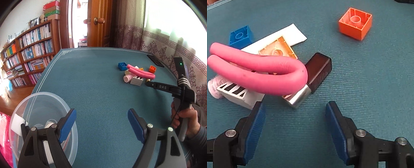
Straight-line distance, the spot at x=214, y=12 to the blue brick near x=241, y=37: 0.282 metres.
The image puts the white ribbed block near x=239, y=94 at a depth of 0.122 metres.
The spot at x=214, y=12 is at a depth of 0.330 metres.
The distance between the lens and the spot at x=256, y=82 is 0.108 metres.
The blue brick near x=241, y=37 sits 0.181 metres from the camera.
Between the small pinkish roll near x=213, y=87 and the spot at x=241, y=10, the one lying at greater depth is the spot at x=241, y=10.
